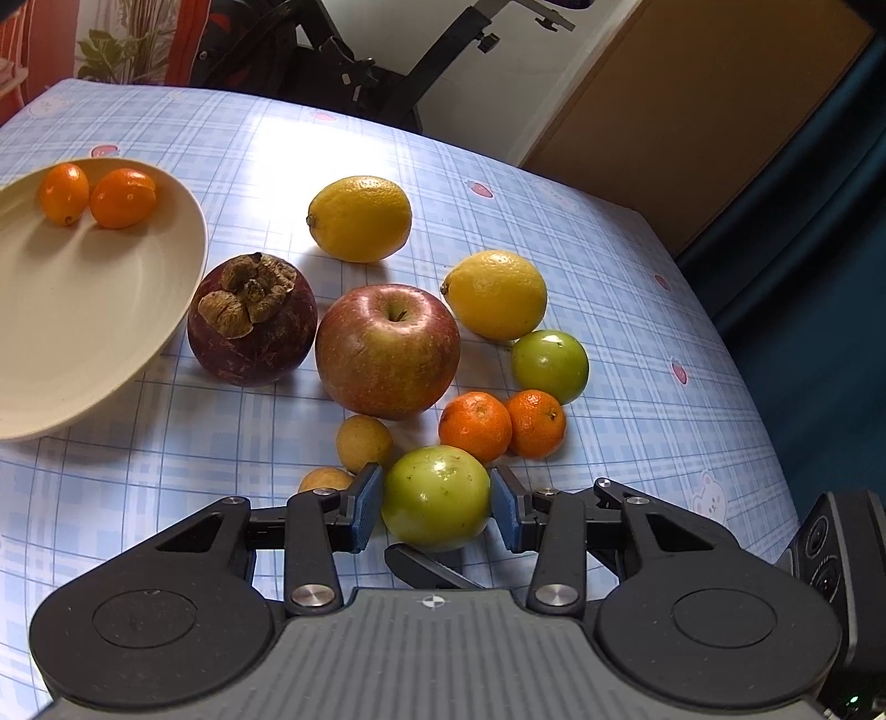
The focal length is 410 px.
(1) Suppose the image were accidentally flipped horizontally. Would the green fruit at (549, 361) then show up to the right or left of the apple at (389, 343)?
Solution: left
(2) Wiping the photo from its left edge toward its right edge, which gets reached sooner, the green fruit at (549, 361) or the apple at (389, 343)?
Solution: the apple
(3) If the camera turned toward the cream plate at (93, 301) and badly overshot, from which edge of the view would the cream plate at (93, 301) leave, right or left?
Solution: right
